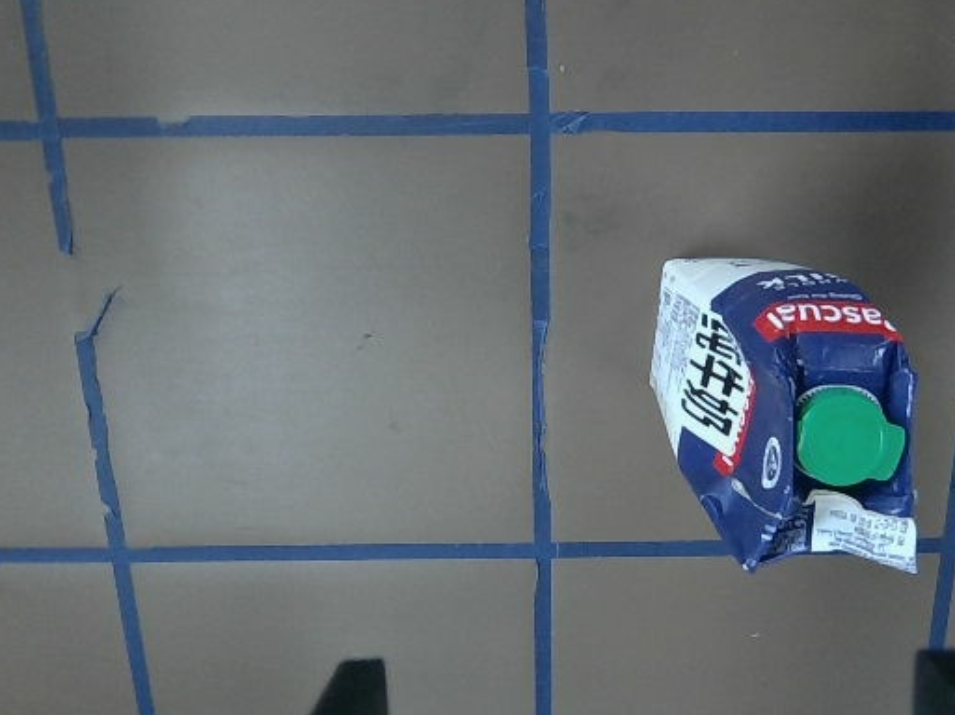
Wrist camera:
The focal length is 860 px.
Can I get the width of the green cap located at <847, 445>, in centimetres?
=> Maybe 3.5 centimetres.
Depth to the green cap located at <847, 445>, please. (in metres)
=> Depth: 0.281 metres.
